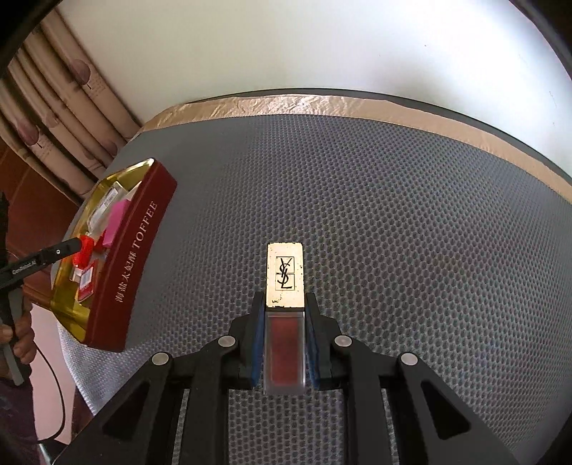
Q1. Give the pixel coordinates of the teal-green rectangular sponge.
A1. I don't see any teal-green rectangular sponge in this image.

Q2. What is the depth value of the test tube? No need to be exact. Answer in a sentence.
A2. I don't see a test tube.

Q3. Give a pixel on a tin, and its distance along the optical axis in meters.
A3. <139, 250>, 0.21 meters

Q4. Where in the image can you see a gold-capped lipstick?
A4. <285, 308>

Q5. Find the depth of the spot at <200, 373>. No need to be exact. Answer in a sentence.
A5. It's 0.06 meters away.

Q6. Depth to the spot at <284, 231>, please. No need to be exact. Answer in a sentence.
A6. That's 0.19 meters.

